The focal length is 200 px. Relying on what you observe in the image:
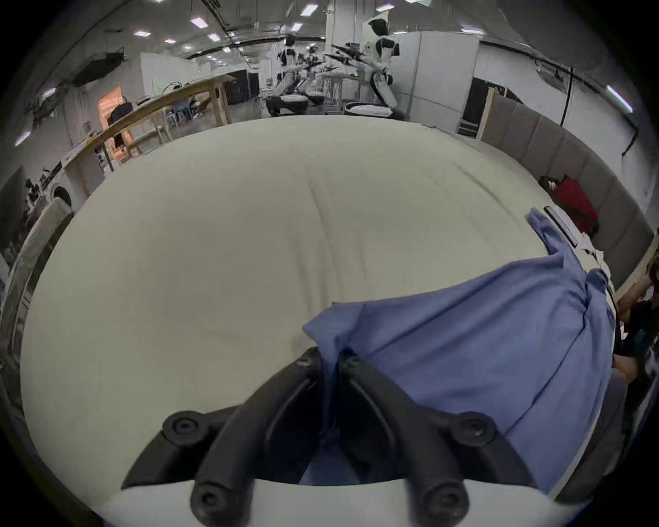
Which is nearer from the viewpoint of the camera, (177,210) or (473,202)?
(177,210)

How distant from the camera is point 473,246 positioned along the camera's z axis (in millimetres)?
184

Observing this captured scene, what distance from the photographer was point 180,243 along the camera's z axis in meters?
0.168

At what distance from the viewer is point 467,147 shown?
1.849 feet

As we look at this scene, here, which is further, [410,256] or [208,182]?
[208,182]

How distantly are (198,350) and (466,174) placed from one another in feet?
1.714

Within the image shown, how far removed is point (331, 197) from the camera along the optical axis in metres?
0.221

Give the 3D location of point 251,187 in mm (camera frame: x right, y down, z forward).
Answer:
(-105, -103, 235)

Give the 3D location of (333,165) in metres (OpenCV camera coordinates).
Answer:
(0.006, -0.154, 0.281)

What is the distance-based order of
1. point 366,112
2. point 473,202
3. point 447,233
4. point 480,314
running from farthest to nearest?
point 366,112 > point 473,202 > point 447,233 > point 480,314

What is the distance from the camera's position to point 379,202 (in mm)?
220

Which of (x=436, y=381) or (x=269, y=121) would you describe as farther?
(x=269, y=121)

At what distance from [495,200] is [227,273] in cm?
44.2

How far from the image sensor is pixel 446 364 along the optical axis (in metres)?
0.122

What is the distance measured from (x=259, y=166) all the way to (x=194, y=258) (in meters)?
0.196

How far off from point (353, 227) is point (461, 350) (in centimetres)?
15.0

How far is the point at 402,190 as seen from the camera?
0.803 feet

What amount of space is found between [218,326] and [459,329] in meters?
0.192

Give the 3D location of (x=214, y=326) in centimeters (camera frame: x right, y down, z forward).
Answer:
(-8.3, 4.4, 11.9)

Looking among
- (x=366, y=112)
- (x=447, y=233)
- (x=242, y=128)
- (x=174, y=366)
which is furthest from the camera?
(x=366, y=112)

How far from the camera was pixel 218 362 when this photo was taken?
0.339 feet

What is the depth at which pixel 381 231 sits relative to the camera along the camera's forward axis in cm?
18.7

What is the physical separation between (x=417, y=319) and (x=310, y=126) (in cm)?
57.5
